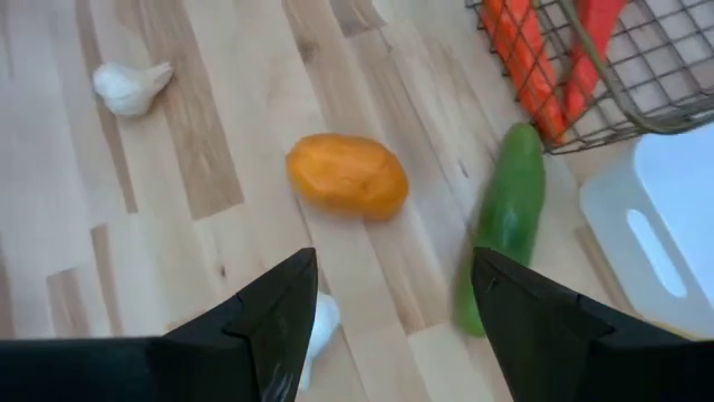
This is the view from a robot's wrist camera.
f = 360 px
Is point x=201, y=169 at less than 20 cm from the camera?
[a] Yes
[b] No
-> b
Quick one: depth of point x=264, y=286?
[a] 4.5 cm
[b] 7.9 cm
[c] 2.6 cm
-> b
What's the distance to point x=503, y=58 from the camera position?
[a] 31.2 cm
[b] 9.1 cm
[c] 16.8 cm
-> a
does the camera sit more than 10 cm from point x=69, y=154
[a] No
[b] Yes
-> b
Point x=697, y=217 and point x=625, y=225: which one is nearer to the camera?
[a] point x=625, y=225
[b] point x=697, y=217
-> a
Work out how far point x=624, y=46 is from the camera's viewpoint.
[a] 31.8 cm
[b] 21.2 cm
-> a
